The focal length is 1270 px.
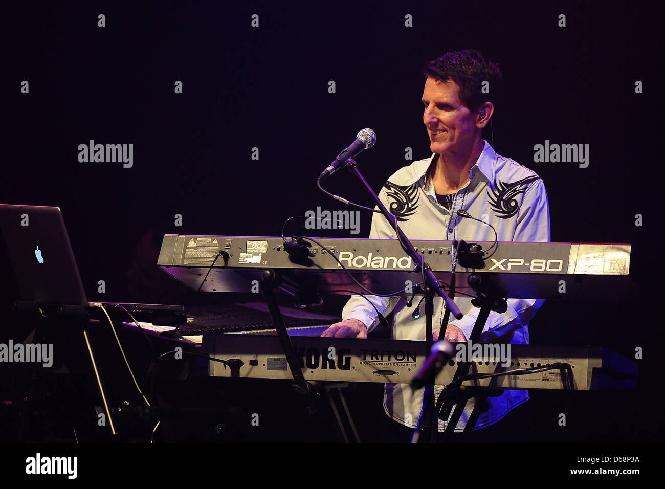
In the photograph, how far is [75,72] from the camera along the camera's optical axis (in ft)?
28.1

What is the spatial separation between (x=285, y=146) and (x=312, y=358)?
12.3 ft

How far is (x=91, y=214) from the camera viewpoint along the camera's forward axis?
8633mm

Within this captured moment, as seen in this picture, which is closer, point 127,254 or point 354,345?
point 354,345

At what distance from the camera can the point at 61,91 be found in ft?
28.1

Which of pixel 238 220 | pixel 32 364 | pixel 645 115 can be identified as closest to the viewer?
pixel 32 364

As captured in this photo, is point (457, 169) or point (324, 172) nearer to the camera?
point (324, 172)

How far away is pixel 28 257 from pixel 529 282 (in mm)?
2191

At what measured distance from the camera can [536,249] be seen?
387 cm

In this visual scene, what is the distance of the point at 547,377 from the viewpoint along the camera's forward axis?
161 inches

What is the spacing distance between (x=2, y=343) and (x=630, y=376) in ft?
15.9

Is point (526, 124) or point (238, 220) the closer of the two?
point (526, 124)

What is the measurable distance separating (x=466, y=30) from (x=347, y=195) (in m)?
1.21

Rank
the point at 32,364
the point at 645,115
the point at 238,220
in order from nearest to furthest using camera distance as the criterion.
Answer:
the point at 32,364 → the point at 645,115 → the point at 238,220

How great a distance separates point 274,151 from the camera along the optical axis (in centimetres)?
802

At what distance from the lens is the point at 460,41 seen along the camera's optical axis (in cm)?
725

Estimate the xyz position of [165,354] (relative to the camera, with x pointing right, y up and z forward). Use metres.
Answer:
(-0.60, -0.40, 4.59)

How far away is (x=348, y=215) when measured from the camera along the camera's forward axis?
7.64 m

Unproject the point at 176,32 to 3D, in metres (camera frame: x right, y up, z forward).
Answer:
(-1.03, 1.40, 8.38)

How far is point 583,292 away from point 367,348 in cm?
79

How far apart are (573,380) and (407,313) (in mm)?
1351

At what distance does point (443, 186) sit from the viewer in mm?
5711

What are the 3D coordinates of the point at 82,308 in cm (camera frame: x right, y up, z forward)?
(-98, -25, 498)
